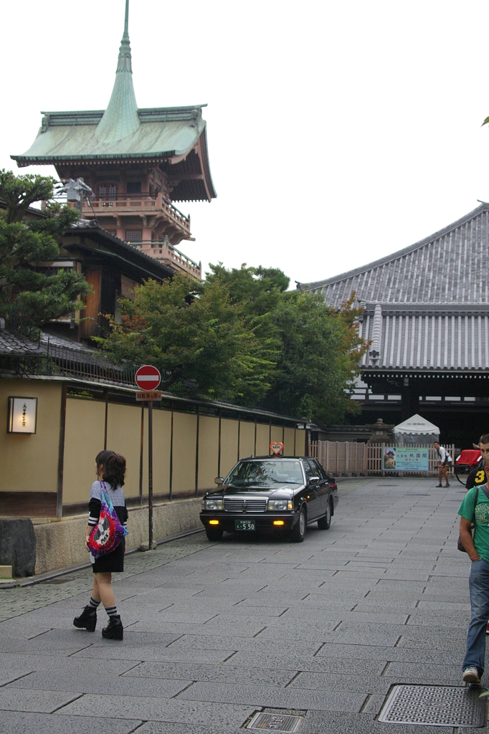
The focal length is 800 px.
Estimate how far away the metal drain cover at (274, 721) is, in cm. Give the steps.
Edges: (248, 721), (301, 723)
Real size ~ 34.6 cm
Size in the image = sqrt((301 - 248)**2 + (723 - 721)**2) = 53 px
Depth = focal length * real size / size in the image = 800 * 34.6 / 53 = 522.3 cm
